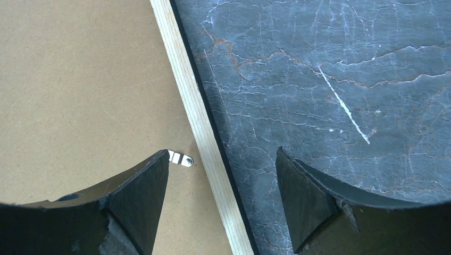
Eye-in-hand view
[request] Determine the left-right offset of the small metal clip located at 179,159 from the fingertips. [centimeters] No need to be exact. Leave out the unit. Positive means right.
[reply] -3
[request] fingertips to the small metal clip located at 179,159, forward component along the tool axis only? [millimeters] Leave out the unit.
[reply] 15
